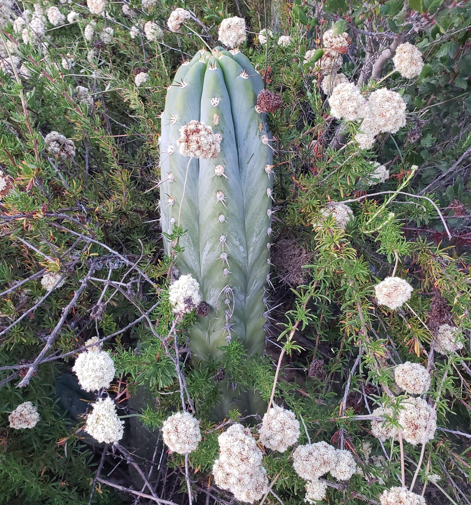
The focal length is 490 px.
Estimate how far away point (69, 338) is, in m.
0.554
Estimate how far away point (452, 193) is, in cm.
58.0
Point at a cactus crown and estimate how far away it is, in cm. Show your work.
Position in the image: (221, 196)
Opposite edges: (213, 52), (215, 355)
Apparent span = sqrt((215 - 213)^2 + (355 - 52)^2) = 303 px
Physical span: about 31.2 cm
Distance = focal length * physical span / apparent span = 490 * 31.2 / 303 = 50.5 cm
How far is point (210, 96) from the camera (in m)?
0.487
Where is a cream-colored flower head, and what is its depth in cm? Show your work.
Position in the image: (417, 420)
Opposite edges: (413, 398), (421, 443)
Apparent span = sqrt((421 - 413)^2 + (443 - 398)^2) = 46 px
Physical span: about 3.9 cm
Distance = focal length * physical span / apparent span = 490 * 3.9 / 46 = 41.5 cm
